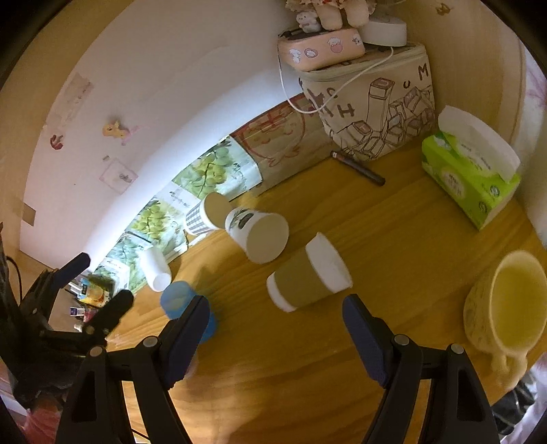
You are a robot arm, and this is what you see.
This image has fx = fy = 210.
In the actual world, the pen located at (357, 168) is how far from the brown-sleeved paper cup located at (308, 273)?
The distance is about 7.6 inches.
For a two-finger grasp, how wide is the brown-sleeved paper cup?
Somewhere near 2.3 inches.
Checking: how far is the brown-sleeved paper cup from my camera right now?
8.4 inches or so.
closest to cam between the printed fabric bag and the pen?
Pretty sure it's the printed fabric bag.
